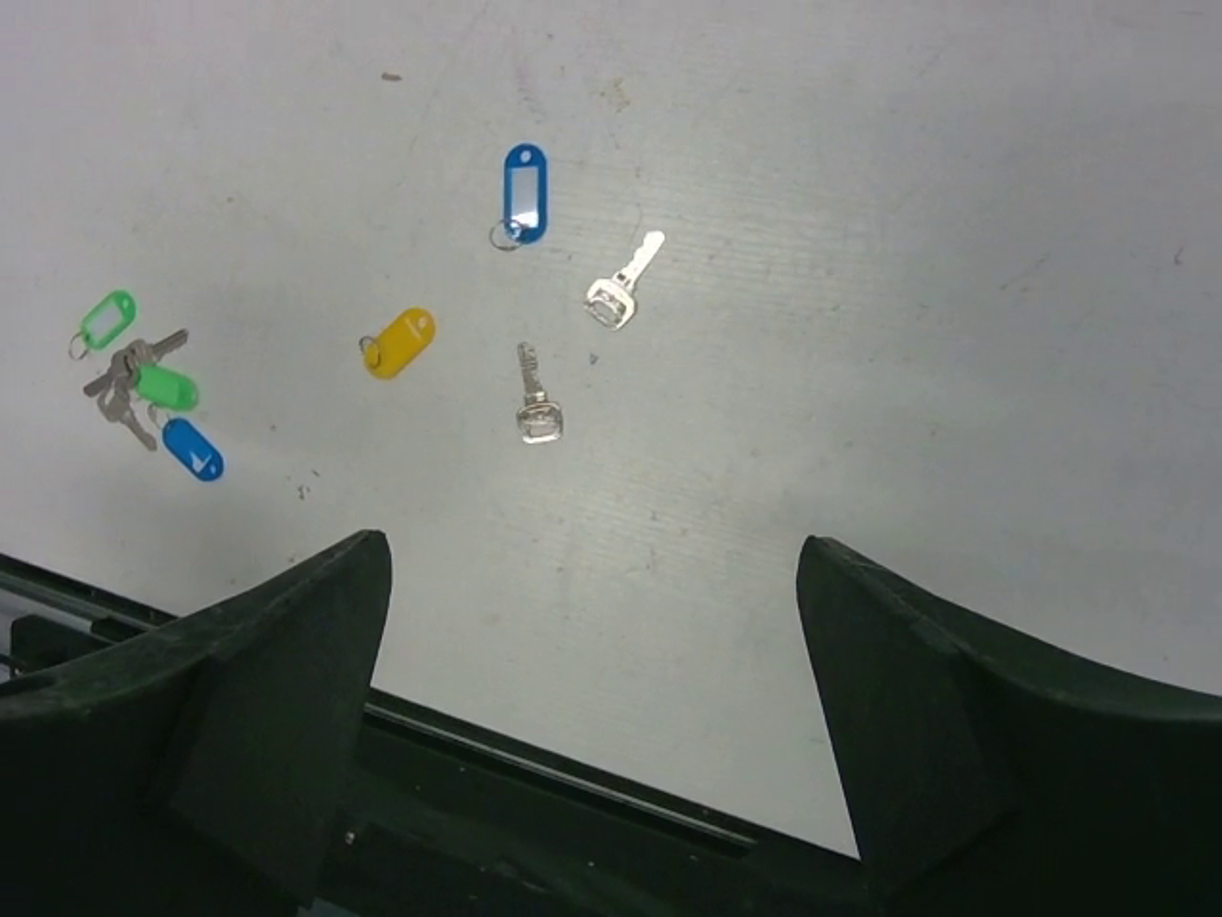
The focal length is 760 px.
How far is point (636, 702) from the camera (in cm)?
40.4
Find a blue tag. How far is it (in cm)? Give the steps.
Position in the image: (184, 440)
Opposite edges: (166, 423), (219, 476)
Apparent span = √((219 − 166)² + (476 − 423)²) = 75 px
True span ≈ 4.9 cm
Distance from the camera = focal length × true span ÷ apparent span = 760 × 4.9 ÷ 75 = 49.7 cm
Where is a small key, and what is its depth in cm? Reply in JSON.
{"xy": [541, 421], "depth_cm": 39.7}
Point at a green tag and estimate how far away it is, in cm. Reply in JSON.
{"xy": [111, 314], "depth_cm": 47.0}
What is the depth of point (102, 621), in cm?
51.1
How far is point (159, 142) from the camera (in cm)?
44.2
